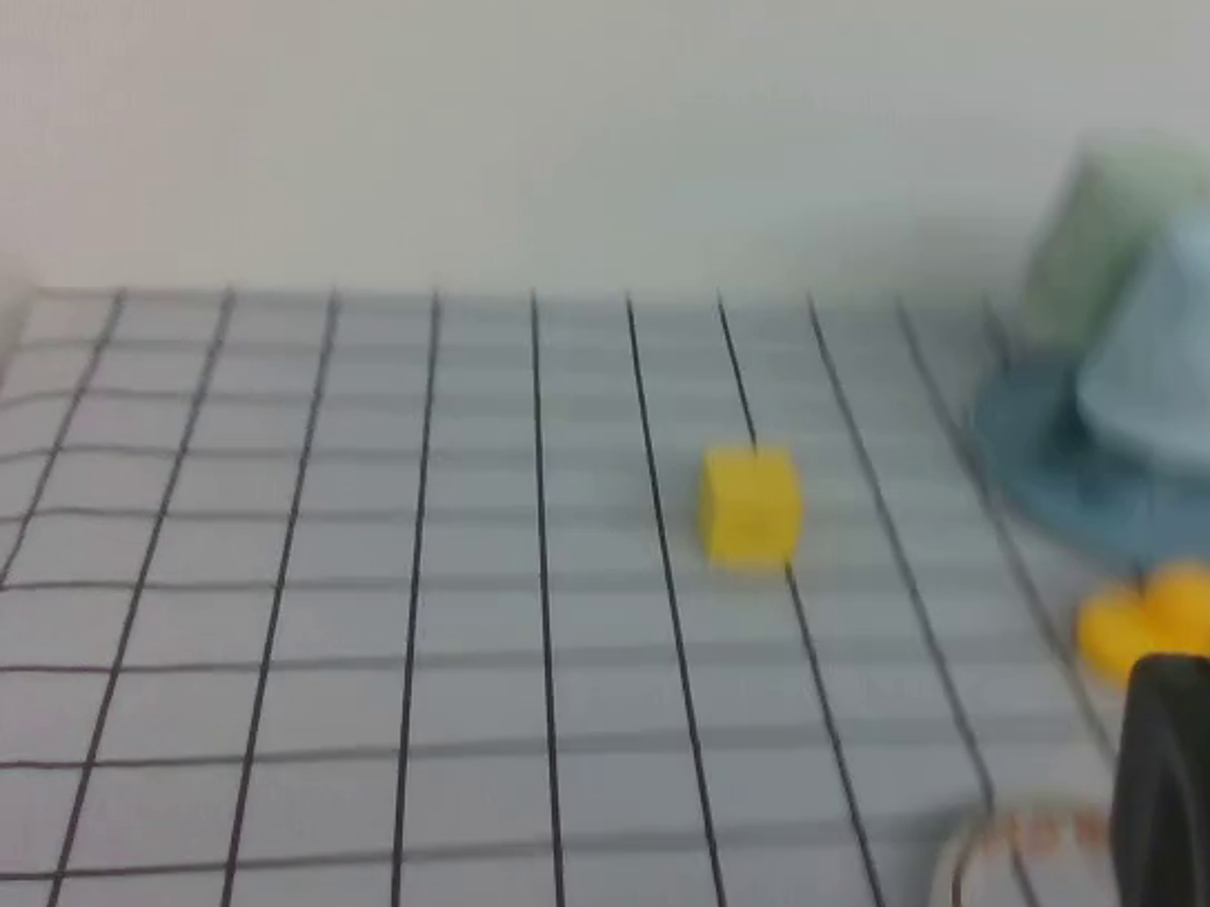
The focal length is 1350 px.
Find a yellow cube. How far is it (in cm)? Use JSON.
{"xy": [752, 503], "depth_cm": 52.7}
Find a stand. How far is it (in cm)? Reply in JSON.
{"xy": [1046, 472], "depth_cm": 63.3}
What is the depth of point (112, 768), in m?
0.428
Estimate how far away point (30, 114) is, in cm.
58.1
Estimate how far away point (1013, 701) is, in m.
0.511
